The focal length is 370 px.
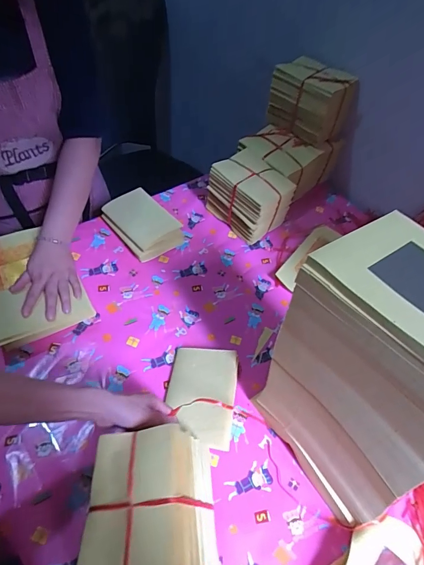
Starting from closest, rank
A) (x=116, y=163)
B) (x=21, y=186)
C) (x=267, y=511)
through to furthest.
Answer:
1. (x=267, y=511)
2. (x=21, y=186)
3. (x=116, y=163)

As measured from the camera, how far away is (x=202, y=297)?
772 mm

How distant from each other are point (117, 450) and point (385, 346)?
34.5cm

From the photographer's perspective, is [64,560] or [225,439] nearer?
[64,560]

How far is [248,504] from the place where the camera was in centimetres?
56.0

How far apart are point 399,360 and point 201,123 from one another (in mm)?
1338

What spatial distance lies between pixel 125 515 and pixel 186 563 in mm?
83

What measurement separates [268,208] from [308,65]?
32.3 cm

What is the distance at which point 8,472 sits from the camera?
545 millimetres

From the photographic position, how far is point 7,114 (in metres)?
0.64

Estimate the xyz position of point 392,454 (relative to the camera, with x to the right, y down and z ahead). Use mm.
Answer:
(205, 196, 419)

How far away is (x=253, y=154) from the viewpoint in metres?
0.85

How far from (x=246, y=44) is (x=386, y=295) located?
3.721 ft

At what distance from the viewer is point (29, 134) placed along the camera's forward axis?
2.244ft

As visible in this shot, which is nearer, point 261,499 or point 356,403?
point 356,403

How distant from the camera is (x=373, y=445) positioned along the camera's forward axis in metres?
0.44

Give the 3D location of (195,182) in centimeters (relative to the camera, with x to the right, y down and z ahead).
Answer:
(-4.4, -26.0, 95.8)

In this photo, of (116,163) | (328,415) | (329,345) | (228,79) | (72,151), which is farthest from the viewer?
(116,163)

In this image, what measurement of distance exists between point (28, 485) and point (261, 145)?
0.80m

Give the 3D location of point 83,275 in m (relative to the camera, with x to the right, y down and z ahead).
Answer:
(-0.268, -0.015, 0.772)

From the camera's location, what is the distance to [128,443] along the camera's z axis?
1.550 ft

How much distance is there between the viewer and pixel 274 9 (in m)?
0.98

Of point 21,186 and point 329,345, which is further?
point 21,186
